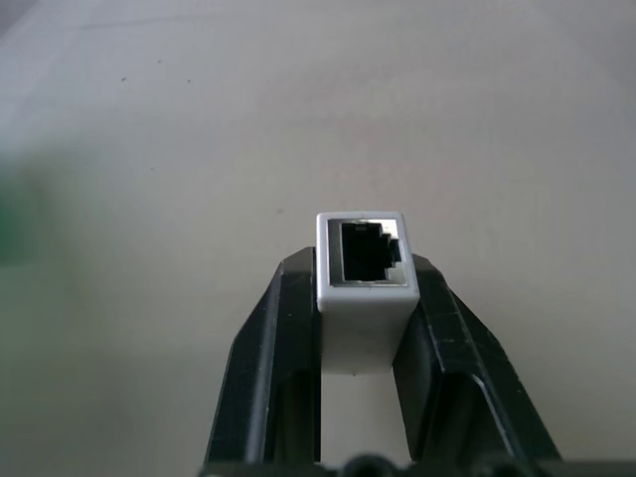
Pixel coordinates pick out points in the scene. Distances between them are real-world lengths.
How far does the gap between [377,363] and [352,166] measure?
0.288ft

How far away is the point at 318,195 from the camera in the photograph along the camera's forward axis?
143mm

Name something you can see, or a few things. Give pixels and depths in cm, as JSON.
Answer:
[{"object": "white coupler", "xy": [363, 289], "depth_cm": 6.9}]

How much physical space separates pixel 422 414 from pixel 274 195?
97 mm

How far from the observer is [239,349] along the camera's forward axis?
0.065 m

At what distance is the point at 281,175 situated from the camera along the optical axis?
0.151 metres

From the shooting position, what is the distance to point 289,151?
0.159m

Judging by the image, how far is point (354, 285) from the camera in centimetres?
7.0

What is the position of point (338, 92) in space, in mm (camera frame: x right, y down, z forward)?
(9, -69, 183)

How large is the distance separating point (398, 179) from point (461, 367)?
0.097 meters

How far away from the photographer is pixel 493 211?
13.3 cm

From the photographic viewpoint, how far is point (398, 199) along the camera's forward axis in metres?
0.141

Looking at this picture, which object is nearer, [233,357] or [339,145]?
[233,357]

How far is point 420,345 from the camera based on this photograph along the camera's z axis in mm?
67

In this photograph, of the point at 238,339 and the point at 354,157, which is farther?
the point at 354,157

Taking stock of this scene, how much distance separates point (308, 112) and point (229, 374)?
0.138 meters

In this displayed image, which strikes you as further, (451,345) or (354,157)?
(354,157)

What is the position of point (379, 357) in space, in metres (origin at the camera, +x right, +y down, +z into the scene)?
(0.013, 0.025, 0.083)
